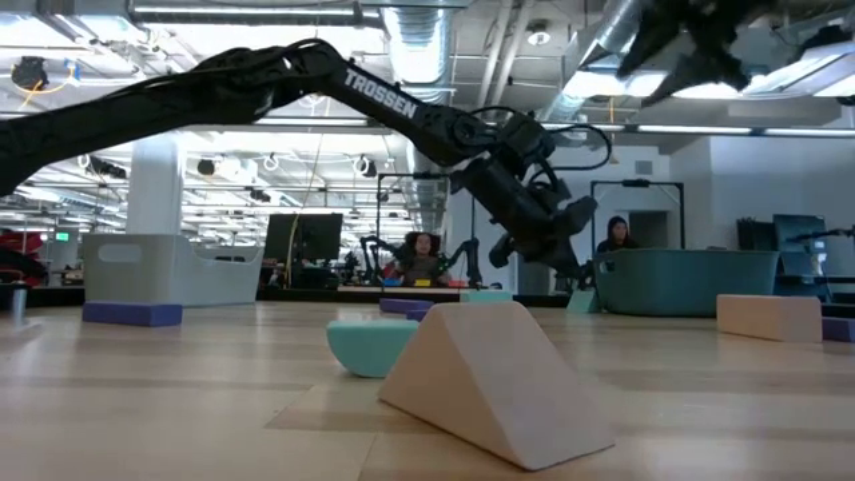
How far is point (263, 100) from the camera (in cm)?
47.3
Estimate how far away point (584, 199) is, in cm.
51.2
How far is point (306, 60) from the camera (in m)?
0.481
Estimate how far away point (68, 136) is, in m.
0.401
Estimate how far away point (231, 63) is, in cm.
43.7
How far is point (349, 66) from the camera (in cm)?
50.3
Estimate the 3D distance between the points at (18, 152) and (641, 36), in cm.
61.2
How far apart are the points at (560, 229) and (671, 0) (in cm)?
24.6
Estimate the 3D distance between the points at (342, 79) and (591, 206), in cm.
32.3
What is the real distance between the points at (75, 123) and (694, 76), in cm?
62.8
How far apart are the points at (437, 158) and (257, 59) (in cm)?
23.7
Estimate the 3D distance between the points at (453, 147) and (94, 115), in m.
0.365
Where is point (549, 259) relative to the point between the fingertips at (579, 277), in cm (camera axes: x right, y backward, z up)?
-4.8, 2.8, 2.5
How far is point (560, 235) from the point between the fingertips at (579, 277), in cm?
11.0
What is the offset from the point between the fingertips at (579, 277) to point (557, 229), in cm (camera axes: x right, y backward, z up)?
-5.4, 8.3, 6.4
